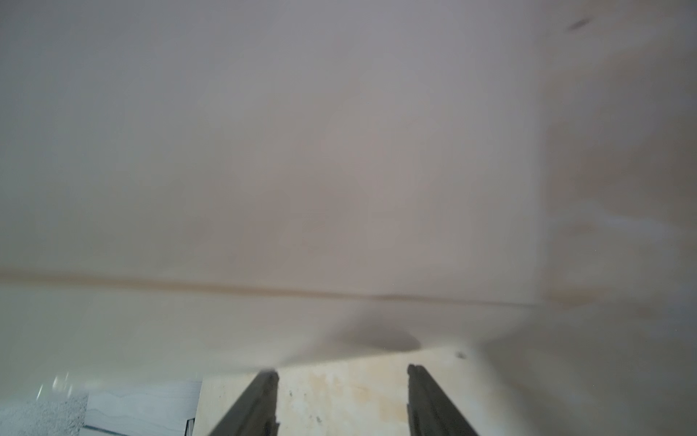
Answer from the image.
1. What's the distance between the surface at (412, 403) and the surface at (453, 354)? Tell me briefly.
Estimated: 3 centimetres.
2. the depth at the surface at (453, 354)? Answer in a sentence.
The depth is 11 centimetres.
3. How far is the surface at (412, 403) from where the picture was taken? Answer in a sentence.
The camera is 9 centimetres from the surface at (412, 403).
4. camera to the surface at (272, 366) longer than camera to the surface at (560, 297)? Return a boolean.
true
5. How far is the surface at (592, 164) from where the picture was taken? Tell me briefly.
Looks like 8 centimetres.
6. Give an estimate of the distance between the surface at (489, 364) and the surface at (61, 382). Tell me briefly.
Around 15 centimetres, point to point.
7. Quick one: depth of the surface at (489, 364)? Tell me briefly.
Depth: 10 centimetres.
8. Checking: how far is the surface at (61, 382) from my camera right now? Tell me briefly.
8 centimetres, roughly.
